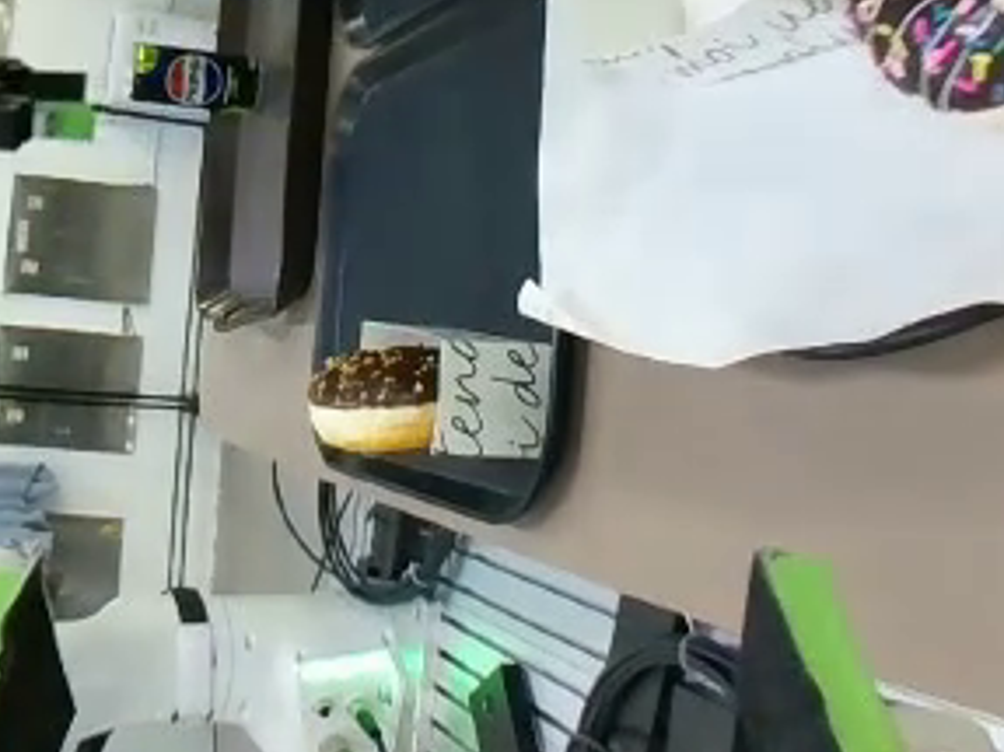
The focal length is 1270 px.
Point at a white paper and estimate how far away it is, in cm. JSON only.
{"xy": [491, 403], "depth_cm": 55.3}
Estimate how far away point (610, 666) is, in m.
0.714
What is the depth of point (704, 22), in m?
0.383
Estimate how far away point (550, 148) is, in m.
0.488
